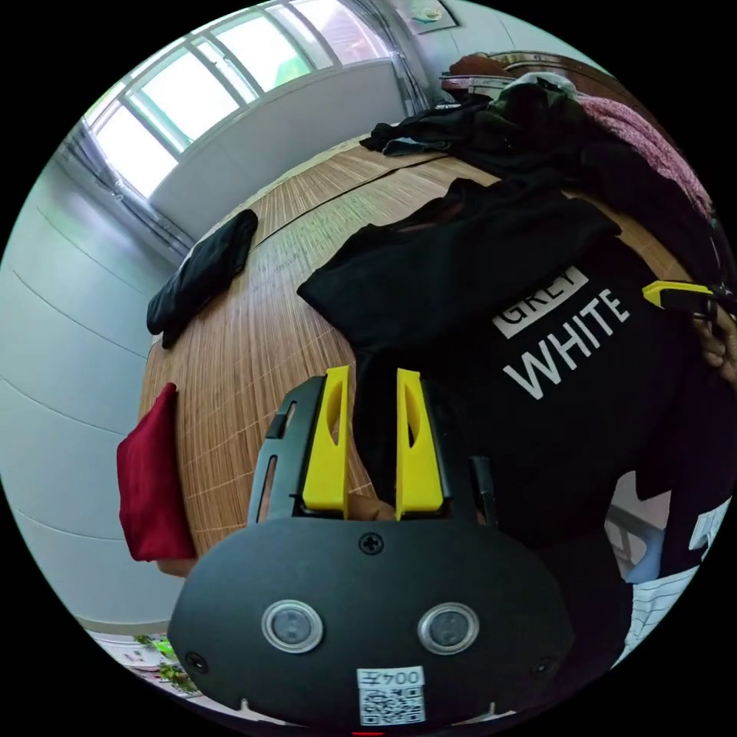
For this image, determine the depth of point <474, 365>. -> About 9.9 in
At what distance from the camera does point <299, 250> appear? -> About 20.1 in
how far away is point <255, 375> from the camera in this shot -> About 16.1 in
Compute the depth of point <500, 358> in camera coordinates. -> About 9.5 in
How far away from the viewer does point <394, 321> sit? -> About 11.9 in
